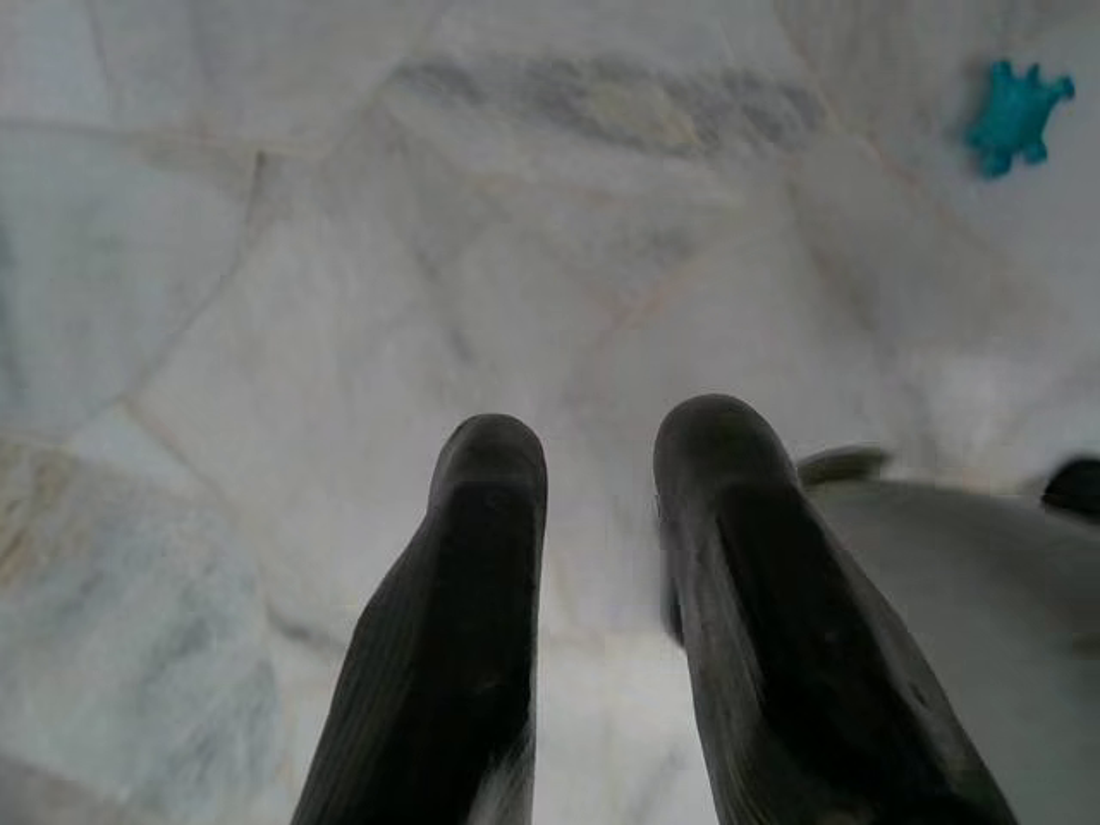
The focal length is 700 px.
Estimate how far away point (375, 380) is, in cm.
64.2
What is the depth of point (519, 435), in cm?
9.2
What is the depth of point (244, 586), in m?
0.661
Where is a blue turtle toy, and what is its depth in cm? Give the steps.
Pixel: (1014, 119)
Edges: (999, 175), (1037, 66)
Size in pixels = √((1037 - 999)² + (175 - 66)²) = 115 px
Actual size ≈ 8.7 cm
Distance from the camera = focal length · actual size / size in pixels = 700 · 8.7 / 115 = 53.0 cm
